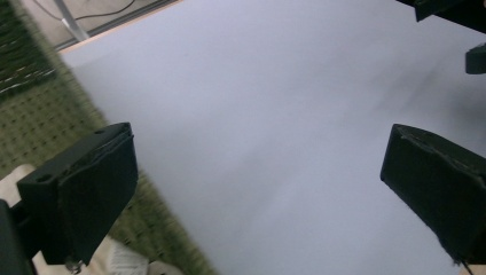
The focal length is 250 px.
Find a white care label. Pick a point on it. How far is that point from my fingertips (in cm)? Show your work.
Where the fingertips would meet: at (265, 142), depth ≈ 11.2 cm
White care label: at (127, 262), depth ≈ 18.4 cm
Forward = object depth - fingertip depth = 18.4 - 11.2 = 7.2 cm
Right of the fingertips ≈ -9.6 cm
Down from the fingertips ≈ 9.1 cm
Total distance = √(forward² + right² + down²) = √(7.2² + (-9.6)² + 9.1²) = 15.1 cm
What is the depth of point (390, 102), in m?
0.299
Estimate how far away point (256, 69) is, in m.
0.335
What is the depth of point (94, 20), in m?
1.570
